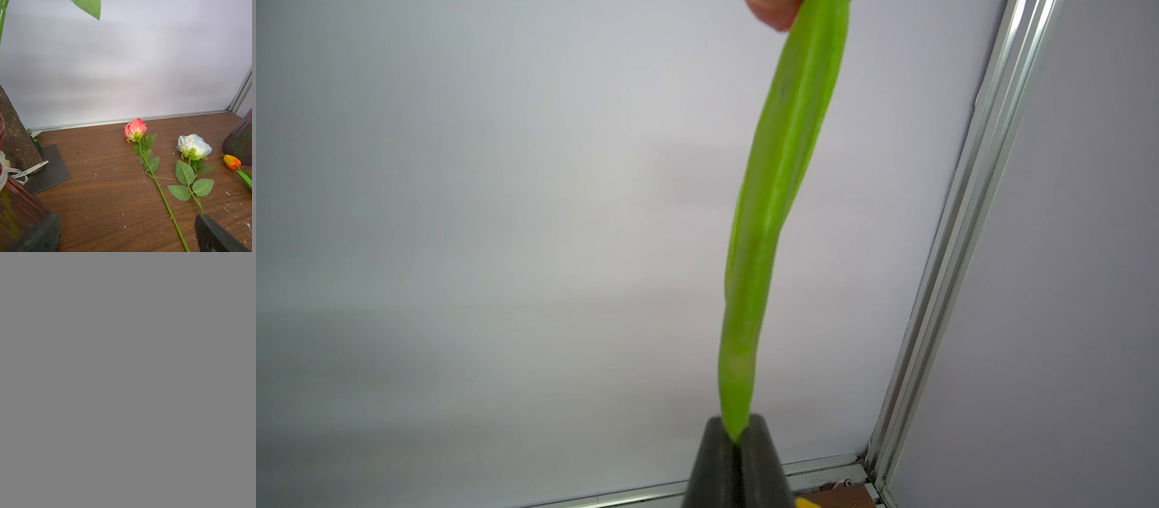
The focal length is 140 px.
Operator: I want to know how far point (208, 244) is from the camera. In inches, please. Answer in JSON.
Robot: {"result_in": 2.8}
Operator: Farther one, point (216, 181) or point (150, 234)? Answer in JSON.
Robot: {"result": "point (216, 181)"}
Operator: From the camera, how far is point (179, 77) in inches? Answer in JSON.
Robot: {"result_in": 22.8}
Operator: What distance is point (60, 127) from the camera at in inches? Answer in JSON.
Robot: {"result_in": 20.0}
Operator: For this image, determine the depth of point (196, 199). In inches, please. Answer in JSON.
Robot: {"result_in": 12.3}
